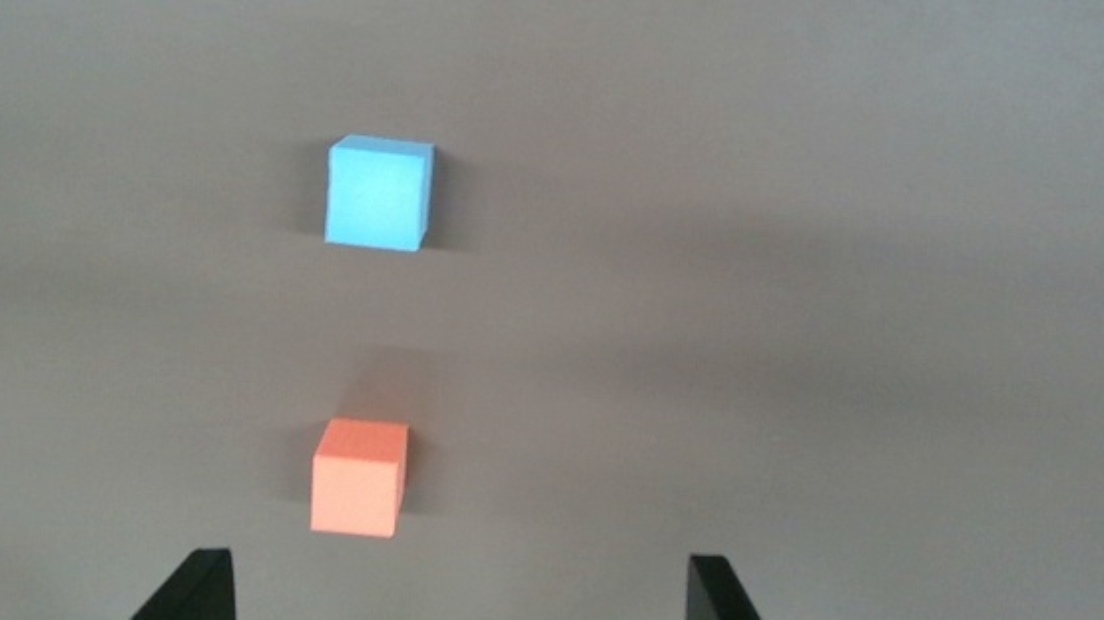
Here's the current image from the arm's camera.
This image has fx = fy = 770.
(1) Let's figure out how wide the orange block is.
Solution: 0.06 m
